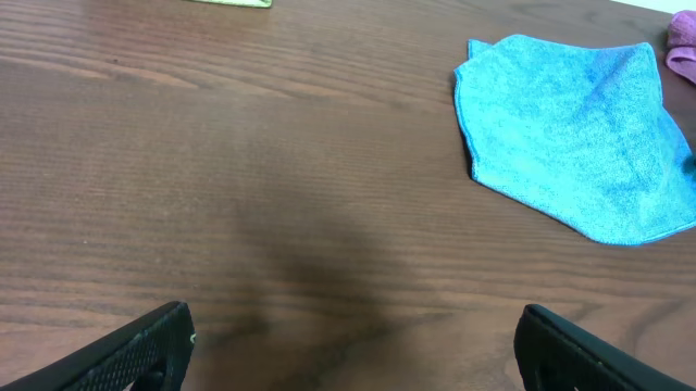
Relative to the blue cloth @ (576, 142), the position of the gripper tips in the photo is lower.
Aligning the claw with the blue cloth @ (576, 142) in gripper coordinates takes 0.221 m right and 0.031 m down.
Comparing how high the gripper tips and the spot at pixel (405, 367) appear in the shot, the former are higher.
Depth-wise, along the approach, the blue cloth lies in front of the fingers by 0.260 m.
